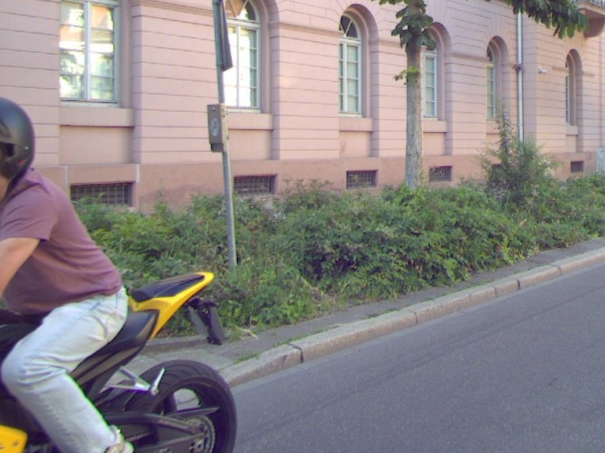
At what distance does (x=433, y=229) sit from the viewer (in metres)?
7.68

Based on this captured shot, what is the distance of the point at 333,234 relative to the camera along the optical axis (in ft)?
24.2

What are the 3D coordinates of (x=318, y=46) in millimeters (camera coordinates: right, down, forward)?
(326, -3612, 15143)

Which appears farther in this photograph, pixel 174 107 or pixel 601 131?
pixel 601 131

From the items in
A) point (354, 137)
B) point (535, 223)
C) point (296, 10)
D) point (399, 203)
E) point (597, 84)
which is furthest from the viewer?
point (597, 84)

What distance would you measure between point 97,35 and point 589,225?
332 inches

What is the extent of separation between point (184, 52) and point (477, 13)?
975cm

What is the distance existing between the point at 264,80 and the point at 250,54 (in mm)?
575

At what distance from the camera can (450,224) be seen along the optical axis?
26.7 feet

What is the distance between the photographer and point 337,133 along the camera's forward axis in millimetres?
15720

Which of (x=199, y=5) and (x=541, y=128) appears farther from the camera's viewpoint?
(x=541, y=128)

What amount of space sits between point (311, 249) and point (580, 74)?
1888cm

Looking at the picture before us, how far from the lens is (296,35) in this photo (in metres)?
14.7

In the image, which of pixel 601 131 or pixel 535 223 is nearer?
pixel 535 223

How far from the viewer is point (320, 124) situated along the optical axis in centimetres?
1534

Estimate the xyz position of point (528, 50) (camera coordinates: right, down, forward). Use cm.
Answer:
(675, -502, 2090)

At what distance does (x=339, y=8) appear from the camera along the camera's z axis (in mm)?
15494

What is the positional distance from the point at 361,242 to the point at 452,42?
1277cm

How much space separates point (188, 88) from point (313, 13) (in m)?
3.49

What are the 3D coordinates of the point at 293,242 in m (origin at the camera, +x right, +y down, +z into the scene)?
(-0.07, 0.14, 7.38)

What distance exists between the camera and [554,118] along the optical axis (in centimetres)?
2164

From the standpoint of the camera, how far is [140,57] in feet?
40.7

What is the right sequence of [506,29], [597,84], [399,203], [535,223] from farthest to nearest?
[597,84], [506,29], [535,223], [399,203]
